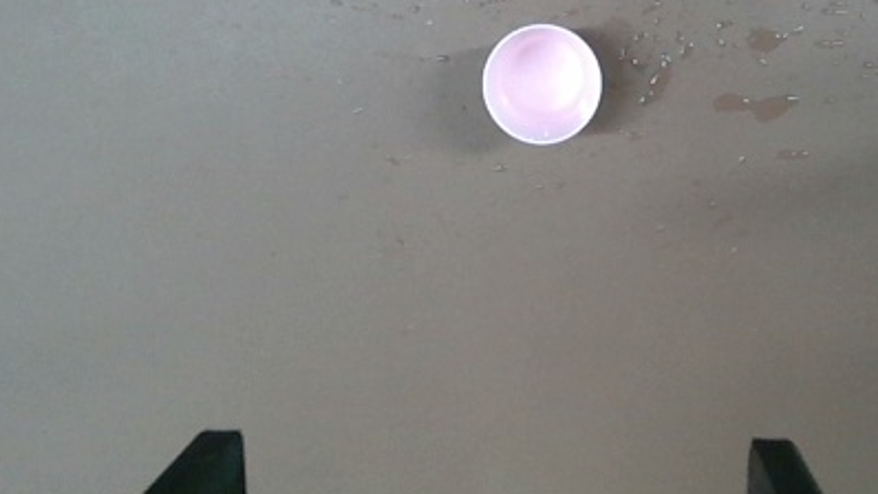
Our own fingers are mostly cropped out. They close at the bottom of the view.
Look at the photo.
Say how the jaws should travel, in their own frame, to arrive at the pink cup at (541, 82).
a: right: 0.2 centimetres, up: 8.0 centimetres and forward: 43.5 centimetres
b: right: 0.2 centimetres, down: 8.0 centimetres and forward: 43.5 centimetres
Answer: a
